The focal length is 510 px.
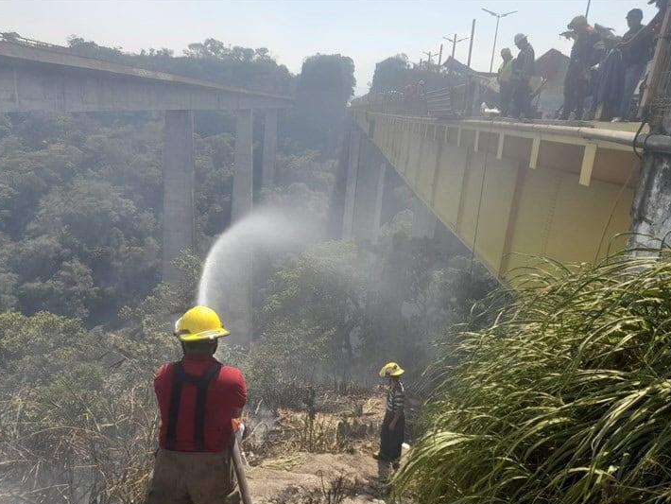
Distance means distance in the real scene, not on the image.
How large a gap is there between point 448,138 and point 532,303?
23.2 feet

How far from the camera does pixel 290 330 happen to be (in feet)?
66.8

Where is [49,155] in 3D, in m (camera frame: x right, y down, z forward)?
(-24.64, -8.30, 44.01)

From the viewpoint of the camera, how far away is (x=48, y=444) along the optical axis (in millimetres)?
5845

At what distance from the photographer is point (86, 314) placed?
33202mm

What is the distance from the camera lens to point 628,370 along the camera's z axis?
2.17 metres

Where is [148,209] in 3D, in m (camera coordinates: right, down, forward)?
(-16.86, -3.84, 46.14)

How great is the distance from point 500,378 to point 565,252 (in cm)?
284

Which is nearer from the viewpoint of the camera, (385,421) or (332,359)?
(385,421)

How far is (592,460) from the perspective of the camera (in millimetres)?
1773

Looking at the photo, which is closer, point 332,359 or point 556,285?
point 556,285

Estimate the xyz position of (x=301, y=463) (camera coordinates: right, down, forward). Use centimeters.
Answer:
(-35, 220, 530)

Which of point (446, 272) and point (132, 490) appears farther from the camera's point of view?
point (446, 272)

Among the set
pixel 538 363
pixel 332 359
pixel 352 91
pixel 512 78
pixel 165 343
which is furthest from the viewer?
pixel 352 91

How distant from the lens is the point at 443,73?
30920mm

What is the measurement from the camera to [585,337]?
7.17 feet

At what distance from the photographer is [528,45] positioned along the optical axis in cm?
771

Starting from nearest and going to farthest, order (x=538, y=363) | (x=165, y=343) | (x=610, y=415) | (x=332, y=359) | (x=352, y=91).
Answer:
(x=610, y=415) → (x=538, y=363) → (x=165, y=343) → (x=332, y=359) → (x=352, y=91)

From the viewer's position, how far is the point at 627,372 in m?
2.08

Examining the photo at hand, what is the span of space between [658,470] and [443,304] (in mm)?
16548

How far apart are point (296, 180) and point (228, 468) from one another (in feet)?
194

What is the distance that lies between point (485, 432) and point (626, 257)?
132 centimetres

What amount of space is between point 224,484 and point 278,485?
1.73m
